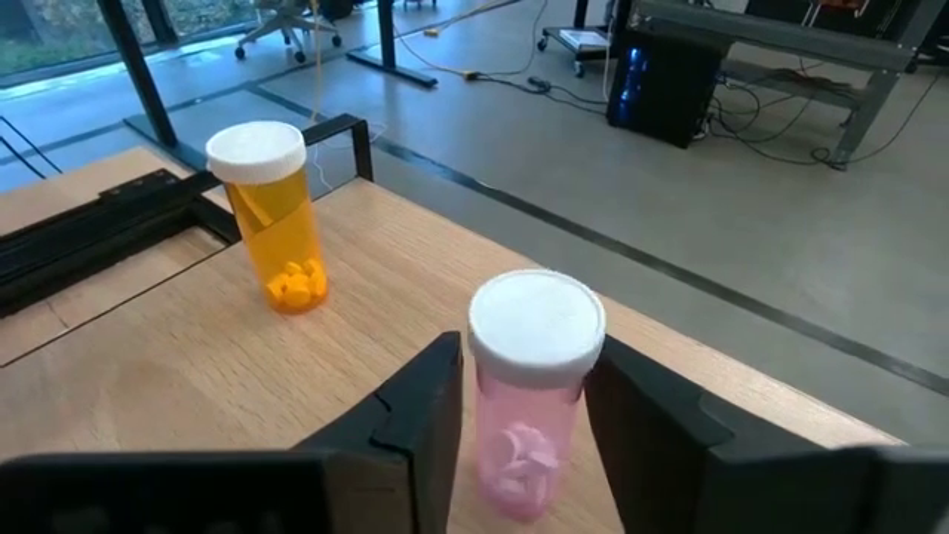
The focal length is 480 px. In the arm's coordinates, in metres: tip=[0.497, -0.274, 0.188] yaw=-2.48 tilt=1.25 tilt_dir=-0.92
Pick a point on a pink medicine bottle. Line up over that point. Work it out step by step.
Pink medicine bottle: pixel (536, 312)
Where the gripper would land: (530, 348)
Offset right in the image ≈ -0.001 m
Offset up in the image ≈ -0.008 m, ignoring height (the point only appears above the landing spot because of the viewpoint)
Image right, in the arm's axes = (cos(yaw), sin(yaw)) = (cos(-2.48), sin(-2.48)) = (-0.789, -0.614)
Image up, in the arm's axes = (-sin(yaw), cos(yaw)) = (0.614, -0.789)
Move = offset right * image right + offset up * image up = -0.001 * (-0.789, -0.614) + (-0.008) * (0.614, -0.789) = (-0.004, 0.007) m
Goal = tip + move = (0.497, -0.274) + (-0.004, 0.007) = (0.493, -0.267) m
Length of the move = sqrt((-0.004)^2 + 0.007^2) = 0.008 m
Lined up to begin with (within 0.02 m)? 0.008 < 0.02, so yes
